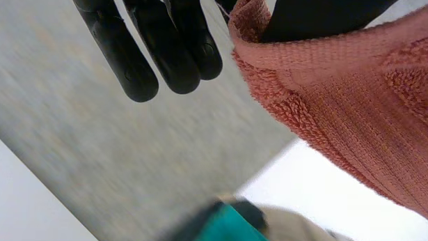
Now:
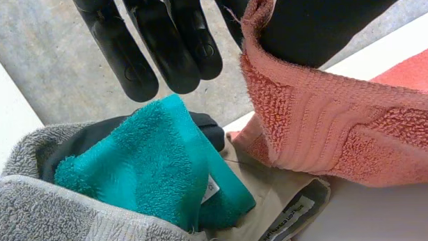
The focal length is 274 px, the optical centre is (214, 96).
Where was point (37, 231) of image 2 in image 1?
out of view
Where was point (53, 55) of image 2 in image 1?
[78, 153]
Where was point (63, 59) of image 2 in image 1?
[88, 154]
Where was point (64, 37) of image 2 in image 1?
[86, 134]
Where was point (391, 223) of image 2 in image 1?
out of view
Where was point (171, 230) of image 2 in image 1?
out of view
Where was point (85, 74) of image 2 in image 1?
[110, 164]
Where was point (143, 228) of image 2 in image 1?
out of view
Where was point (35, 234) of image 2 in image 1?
out of view
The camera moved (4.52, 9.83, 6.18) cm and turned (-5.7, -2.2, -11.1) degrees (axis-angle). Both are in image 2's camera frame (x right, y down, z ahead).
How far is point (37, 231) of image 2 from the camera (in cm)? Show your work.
In image 1: out of view, so can't triangulate
Depth ≈ 18.5 cm
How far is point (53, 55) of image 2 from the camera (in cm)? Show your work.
In image 1: (78, 153)
Lens distortion: small
With the camera's turn undone = (78, 153) rotated by (5.7, 2.2, 11.1) degrees = (87, 99)
Parallax in y = 99 - 55 = 44 px
Pixels from centre = 99 - 96 = 3 px
Depth = (focal length · move down - pixels from centre · move ahead) / parallax = (274 · 9.83 - 3 · 6.18) / 44 = (2693.42 - 18.54) / 44 = 2674.88 / 44 = 60.8 cm
